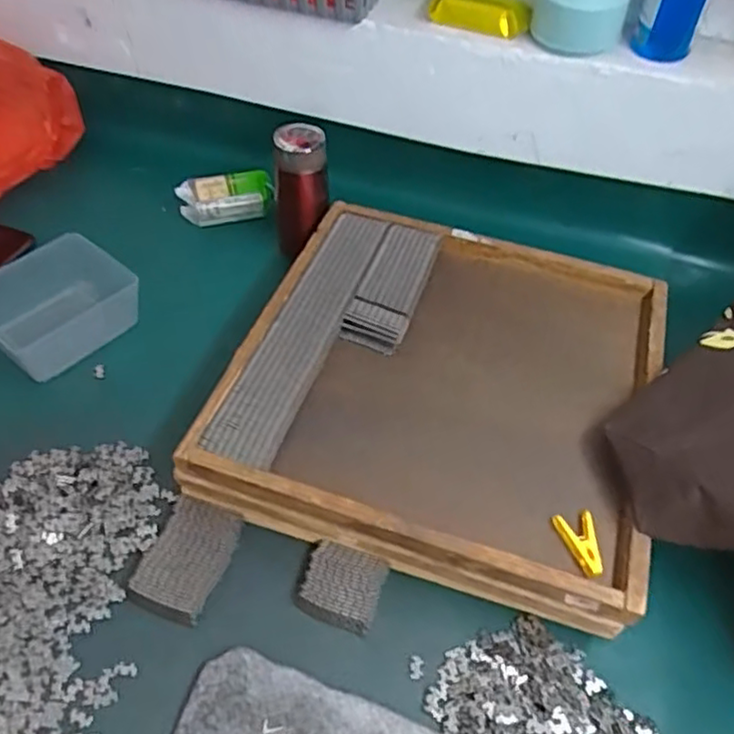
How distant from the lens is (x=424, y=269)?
2.476ft

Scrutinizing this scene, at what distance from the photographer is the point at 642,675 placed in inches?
21.43

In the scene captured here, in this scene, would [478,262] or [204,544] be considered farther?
[478,262]

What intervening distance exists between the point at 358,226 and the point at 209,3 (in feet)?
1.430

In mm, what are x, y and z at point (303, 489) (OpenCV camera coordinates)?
(-53, 103, 556)

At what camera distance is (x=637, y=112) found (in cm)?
79.9

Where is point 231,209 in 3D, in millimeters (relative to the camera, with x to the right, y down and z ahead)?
(-187, -217, 910)

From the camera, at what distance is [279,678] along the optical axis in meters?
0.522

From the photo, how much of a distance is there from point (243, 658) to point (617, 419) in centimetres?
38.3

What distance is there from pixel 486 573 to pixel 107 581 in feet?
1.059

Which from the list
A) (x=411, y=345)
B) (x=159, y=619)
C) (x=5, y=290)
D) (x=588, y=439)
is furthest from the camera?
(x=5, y=290)

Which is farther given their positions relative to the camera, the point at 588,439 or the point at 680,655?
the point at 588,439

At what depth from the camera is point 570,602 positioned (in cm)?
51.5

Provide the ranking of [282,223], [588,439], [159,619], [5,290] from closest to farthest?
[159,619]
[588,439]
[5,290]
[282,223]

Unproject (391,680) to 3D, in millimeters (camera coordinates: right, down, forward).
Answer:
(19, 253, 534)

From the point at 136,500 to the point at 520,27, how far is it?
28.70 inches

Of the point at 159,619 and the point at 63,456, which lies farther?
the point at 63,456

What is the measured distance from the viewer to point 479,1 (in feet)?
2.774

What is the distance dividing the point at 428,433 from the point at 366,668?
0.219 m

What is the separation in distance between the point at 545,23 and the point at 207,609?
0.767m

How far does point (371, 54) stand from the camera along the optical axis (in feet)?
3.040

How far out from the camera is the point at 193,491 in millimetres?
610

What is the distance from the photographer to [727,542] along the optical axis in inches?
19.96
